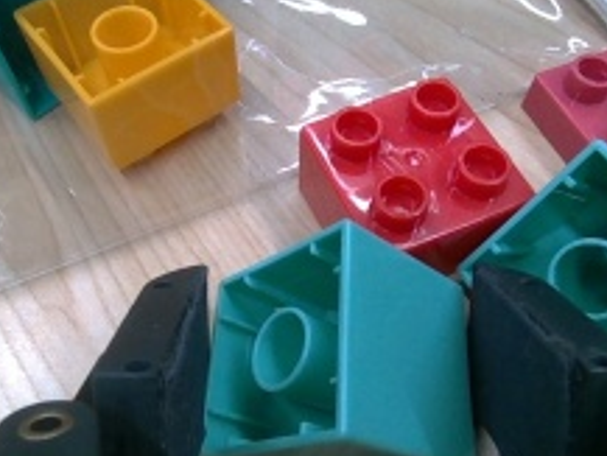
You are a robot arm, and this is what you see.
<question>Point <85, 15> closer than the teal block at <353, 359>? (Y/N)</question>
<answer>N</answer>
<question>How far off is point <544, 68> from whoever took this picture?</question>
<answer>approx. 14.7cm</answer>
<question>does the camera sit more than 3.7cm from point <507, 359>
(Y/N)</question>
<answer>Y</answer>
<question>Estimate, in the real 3D scene, the distance from the teal block at <353, 359> to point <507, 359>.</question>
<answer>approx. 2.0cm</answer>
<question>Find the real distance, not the image one, between point <544, 68> and point <230, 68>.</question>
<answer>approx. 7.5cm</answer>
<question>Which has the lower depth value, point <230, 68> or point <314, 395>?</question>
<answer>point <314, 395></answer>
